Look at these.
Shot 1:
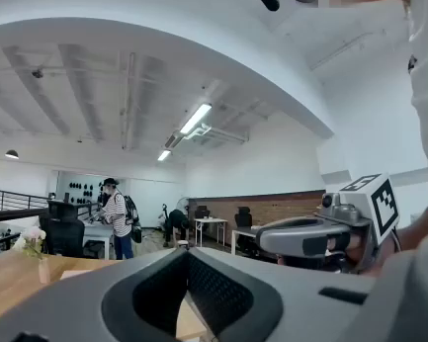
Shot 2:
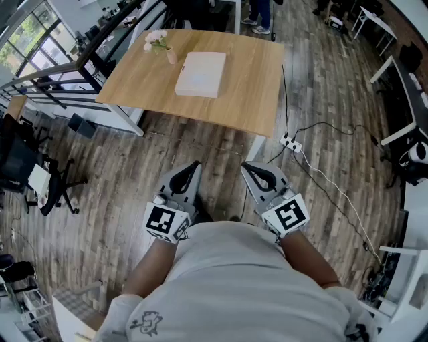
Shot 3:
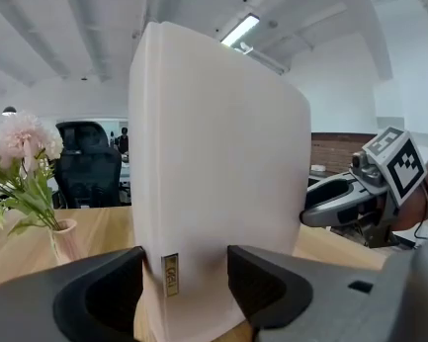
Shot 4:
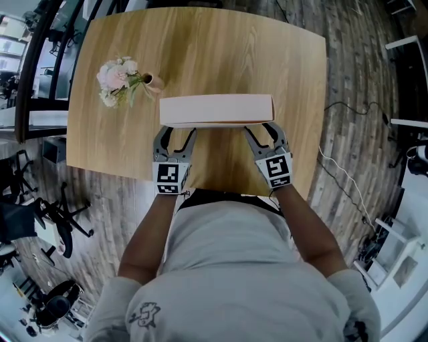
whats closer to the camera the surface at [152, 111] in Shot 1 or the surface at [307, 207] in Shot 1 The surface at [307, 207] in Shot 1 is the nearer one.
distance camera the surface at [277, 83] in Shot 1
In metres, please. 1.17 m or so.
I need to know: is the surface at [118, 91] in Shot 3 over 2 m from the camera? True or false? true
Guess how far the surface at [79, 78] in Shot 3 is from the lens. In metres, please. The surface at [79, 78] in Shot 3 sits about 3.60 m away.
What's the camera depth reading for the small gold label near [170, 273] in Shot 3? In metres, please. I'd say 0.08 m.
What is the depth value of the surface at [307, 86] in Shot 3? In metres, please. I'd estimate 2.63 m.
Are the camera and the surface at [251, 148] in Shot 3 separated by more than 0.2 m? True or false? false
